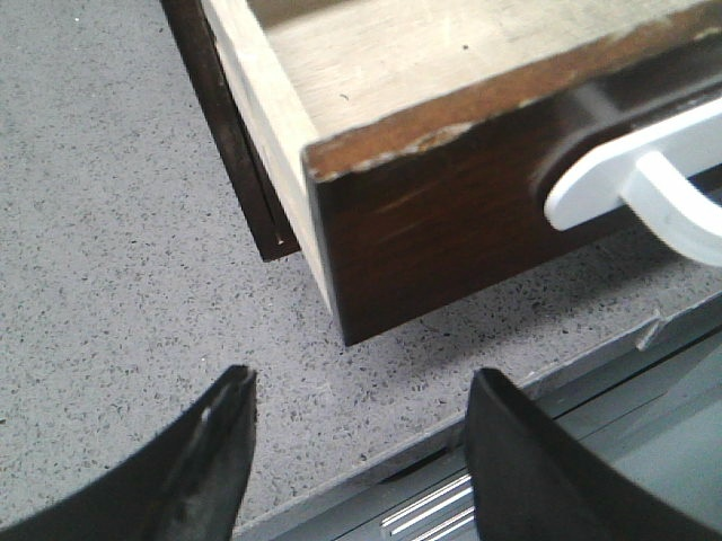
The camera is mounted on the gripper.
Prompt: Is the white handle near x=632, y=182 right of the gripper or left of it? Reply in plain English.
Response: Compared with the jaws, the white handle near x=632, y=182 is off to the right.

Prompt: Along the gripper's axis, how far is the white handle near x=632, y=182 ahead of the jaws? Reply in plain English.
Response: Ignoring sideways offset, the white handle near x=632, y=182 is ahead of the fingertips along the gripper's axis by 1.4 inches.

